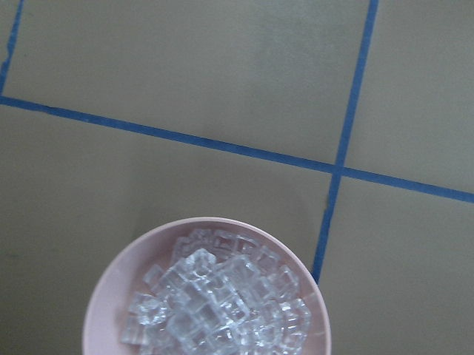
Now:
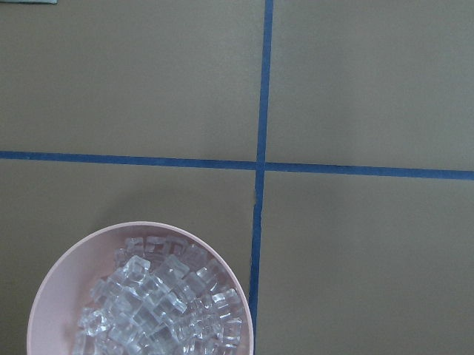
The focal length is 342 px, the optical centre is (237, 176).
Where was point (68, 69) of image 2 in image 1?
[142, 29]
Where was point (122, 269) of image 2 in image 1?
[185, 260]
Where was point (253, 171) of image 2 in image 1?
[329, 175]
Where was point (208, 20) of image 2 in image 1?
[304, 0]
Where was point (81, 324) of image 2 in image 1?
[132, 309]
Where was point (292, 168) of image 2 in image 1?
[372, 179]
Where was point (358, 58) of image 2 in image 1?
[462, 70]
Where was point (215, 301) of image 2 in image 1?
[283, 309]
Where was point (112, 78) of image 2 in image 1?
[189, 47]
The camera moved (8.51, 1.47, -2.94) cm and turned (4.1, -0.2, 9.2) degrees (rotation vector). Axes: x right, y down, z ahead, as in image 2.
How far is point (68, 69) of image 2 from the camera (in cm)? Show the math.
In image 1: (142, 29)
Lens distortion: small
With the camera's turn undone = (142, 29) rotated by (-4.1, 0.2, -9.2) degrees = (126, 74)
Disparity in x = 126 − 68 = 58 px
Pixels from centre = 126 − 237 = -111 px
Depth = (focal length × move right − pixels from centre × move ahead) ÷ disparity = (342 × 8.51 − (-111) × (-2.94)) ÷ 58 = (2910.42 − 326.34) ÷ 58 = 2584.08 ÷ 58 = 44.6 cm
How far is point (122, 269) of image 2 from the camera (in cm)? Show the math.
In image 1: (185, 260)
Lens distortion: small
With the camera's turn undone = (185, 260) rotated by (-4.1, 0.2, -9.2) degrees = (201, 294)
Disparity in x = 201 − 122 = 79 px
Pixels from centre = 201 − 237 = -36 px
Depth = (focal length × move right − pixels from centre × move ahead) ÷ disparity = (342 × 8.51 − (-36) × (-2.94)) ÷ 79 = (2910.42 − 105.84) ÷ 79 = 2804.58 ÷ 79 = 35.5 cm
